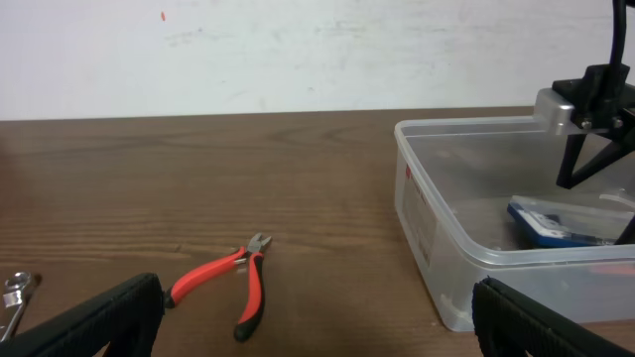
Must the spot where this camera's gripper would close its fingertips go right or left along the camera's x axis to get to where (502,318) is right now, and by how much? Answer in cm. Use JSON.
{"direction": "right", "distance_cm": 4.7}

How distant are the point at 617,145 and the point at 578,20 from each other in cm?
42.8

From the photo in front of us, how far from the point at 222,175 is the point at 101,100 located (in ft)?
1.051

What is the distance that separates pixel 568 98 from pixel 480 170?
13.7 cm

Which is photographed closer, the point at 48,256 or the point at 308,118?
the point at 48,256

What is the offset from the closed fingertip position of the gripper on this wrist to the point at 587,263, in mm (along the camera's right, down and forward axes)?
(159, 16, 93)

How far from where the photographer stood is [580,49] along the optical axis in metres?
0.558

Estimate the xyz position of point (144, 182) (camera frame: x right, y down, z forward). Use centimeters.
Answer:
(-22.6, 0.5, 41.2)

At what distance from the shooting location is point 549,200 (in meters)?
0.364

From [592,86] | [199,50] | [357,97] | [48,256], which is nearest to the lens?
[592,86]

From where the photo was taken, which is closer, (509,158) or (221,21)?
(509,158)

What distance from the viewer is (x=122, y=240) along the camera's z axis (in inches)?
12.92

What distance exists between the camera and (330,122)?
562mm

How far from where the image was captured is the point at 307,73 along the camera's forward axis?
55.7 cm

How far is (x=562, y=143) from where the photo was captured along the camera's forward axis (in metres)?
0.353

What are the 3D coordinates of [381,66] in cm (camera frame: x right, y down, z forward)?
(10.6, -19.4, 55.7)

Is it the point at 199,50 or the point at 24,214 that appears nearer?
the point at 24,214

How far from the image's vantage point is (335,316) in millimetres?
258

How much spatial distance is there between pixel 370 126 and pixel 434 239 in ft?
1.096

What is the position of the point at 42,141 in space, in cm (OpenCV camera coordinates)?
(-44.3, -6.0, 50.7)

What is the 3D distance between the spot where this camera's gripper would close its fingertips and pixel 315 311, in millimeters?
183

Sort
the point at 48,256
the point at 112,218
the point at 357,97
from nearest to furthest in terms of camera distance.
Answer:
the point at 48,256 → the point at 112,218 → the point at 357,97

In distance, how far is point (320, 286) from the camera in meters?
0.282

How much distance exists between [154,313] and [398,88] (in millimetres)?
562

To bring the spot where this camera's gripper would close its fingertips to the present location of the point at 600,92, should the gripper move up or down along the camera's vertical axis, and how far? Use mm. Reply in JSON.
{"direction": "up", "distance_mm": 95}

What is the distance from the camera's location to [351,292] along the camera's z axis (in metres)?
0.278

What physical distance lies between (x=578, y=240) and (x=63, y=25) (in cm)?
73.0
